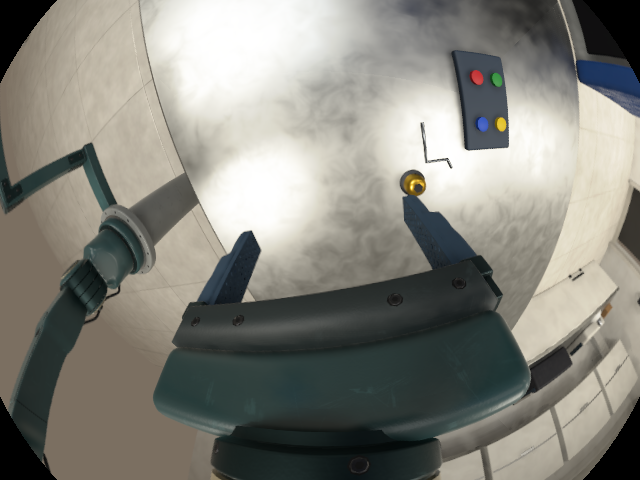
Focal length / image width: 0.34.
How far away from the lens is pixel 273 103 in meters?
0.323

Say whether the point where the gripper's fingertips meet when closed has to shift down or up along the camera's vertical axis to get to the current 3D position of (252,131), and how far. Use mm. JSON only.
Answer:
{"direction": "up", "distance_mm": 191}

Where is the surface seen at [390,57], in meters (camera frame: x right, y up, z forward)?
(0.124, 0.321, 0.267)

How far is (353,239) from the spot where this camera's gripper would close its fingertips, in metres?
0.333

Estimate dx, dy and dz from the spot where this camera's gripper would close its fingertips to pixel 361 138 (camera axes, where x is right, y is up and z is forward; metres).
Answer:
(0.071, 0.174, 0.205)

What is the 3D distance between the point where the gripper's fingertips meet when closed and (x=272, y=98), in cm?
30.5

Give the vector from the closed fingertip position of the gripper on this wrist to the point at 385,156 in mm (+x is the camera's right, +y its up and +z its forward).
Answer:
(119, 147, 221)

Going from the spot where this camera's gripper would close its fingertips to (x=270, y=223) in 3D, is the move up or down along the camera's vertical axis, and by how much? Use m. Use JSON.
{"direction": "up", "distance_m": 0.025}

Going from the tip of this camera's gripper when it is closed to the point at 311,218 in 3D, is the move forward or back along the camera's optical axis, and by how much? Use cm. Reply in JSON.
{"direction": "forward", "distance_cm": 29.9}

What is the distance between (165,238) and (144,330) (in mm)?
2415

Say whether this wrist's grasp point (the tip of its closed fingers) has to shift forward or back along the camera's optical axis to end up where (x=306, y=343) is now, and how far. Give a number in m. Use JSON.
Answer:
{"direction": "back", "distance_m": 0.100}

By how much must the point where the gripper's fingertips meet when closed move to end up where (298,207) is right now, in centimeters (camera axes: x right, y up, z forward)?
(-4.9, 5.6, 28.5)

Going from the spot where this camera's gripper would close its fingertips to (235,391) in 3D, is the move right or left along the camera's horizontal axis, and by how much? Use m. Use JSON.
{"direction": "left", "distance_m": 0.027}

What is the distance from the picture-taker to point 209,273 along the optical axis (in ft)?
5.320

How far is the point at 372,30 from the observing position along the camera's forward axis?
23.8cm

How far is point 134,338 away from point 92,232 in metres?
2.666

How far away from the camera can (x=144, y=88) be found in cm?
79.9

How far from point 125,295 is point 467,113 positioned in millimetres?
3474

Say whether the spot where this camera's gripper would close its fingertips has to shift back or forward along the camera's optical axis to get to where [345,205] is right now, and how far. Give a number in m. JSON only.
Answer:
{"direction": "forward", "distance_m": 0.281}

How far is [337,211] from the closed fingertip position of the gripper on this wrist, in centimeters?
29.4
